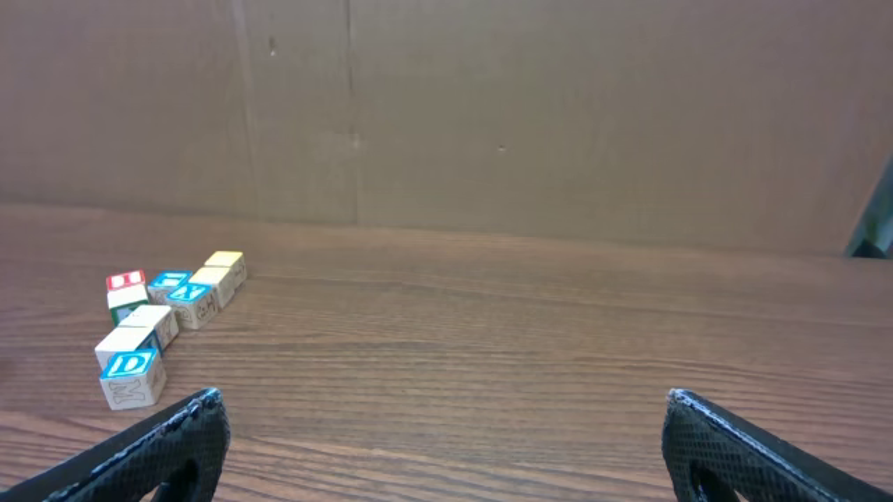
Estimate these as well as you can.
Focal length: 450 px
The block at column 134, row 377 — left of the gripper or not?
Yes.
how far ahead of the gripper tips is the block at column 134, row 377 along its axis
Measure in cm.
17.8
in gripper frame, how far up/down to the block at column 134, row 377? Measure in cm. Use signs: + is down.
14.3
